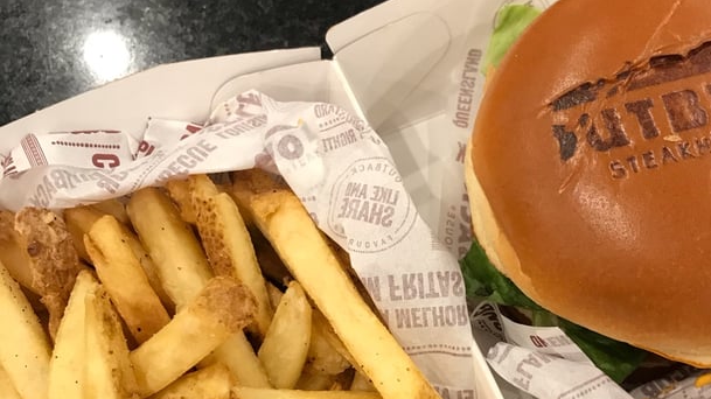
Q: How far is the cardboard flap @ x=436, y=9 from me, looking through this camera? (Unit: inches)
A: 16.1 inches.
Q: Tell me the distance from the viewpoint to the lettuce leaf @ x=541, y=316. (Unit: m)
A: 0.372 meters.
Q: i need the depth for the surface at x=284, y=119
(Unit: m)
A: 0.380 meters.
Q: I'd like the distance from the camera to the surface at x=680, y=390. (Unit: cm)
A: 36.9 centimeters.
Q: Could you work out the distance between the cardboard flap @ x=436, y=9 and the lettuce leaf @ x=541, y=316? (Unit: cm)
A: 10.7 centimeters.
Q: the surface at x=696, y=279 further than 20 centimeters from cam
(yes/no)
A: Yes.
